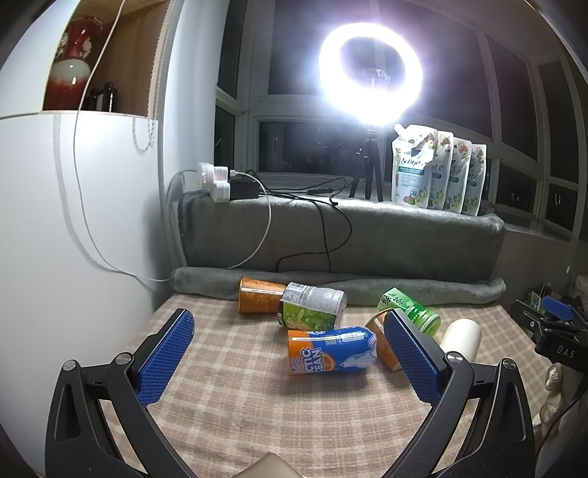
The estimated depth of the blue-orange can seen at 331,351 from the camera is 27 cm.
The distance from the camera to pixel 315,146 is 113 cm.
Measured point to point, the blue-orange can seen at 331,351 and the green-label bottle seen at 312,311 are 8 cm apart.
The green-label bottle seen at 312,311 has a depth from the camera of 33 cm.
Straight-line distance, pixel 162,93 to pixel 279,250: 46 cm.
The image puts pixel 261,305 at a depth of 39 cm.
Measured point to point, pixel 119,311 and pixel 315,146 are 113 cm apart.
